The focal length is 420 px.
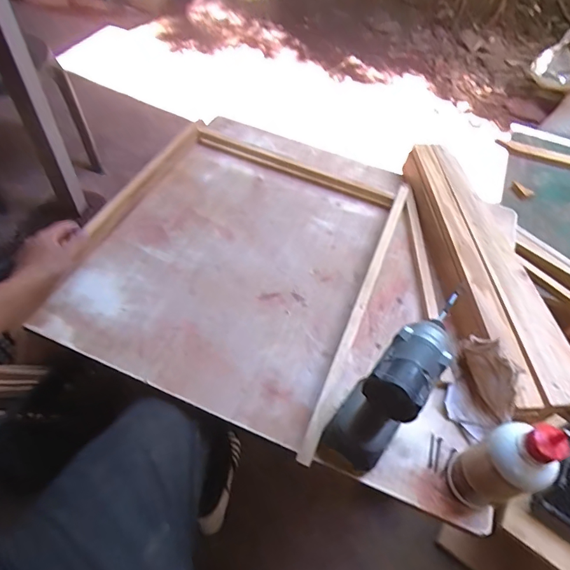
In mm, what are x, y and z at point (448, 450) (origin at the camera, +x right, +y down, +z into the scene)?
(235, 237, 598)

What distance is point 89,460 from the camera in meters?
0.558

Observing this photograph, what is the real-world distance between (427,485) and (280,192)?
0.630m

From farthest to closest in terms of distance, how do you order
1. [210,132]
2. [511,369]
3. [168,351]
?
[210,132], [168,351], [511,369]

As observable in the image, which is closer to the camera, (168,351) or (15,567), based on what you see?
(15,567)

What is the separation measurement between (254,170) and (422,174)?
370 millimetres

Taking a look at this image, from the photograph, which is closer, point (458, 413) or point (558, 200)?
point (458, 413)

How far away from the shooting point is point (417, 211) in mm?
876

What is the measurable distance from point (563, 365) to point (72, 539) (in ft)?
2.383

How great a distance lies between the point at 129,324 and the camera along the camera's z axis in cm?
67.2

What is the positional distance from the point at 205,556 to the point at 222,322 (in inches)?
28.36

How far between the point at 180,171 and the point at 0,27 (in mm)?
540

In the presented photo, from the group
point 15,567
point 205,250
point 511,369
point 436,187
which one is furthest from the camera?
point 436,187

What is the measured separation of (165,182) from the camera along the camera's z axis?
887mm

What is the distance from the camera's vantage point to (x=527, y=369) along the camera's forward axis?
0.591 metres

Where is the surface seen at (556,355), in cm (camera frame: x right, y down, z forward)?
(42.7, 11.0, 65.4)

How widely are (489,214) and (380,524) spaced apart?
0.797 meters

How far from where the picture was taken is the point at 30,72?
114.0 centimetres

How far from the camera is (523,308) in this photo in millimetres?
687

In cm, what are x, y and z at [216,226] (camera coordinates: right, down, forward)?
(-13.5, -11.6, 82.5)

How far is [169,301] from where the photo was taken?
70.3 cm

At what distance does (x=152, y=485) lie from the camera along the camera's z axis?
0.557 meters
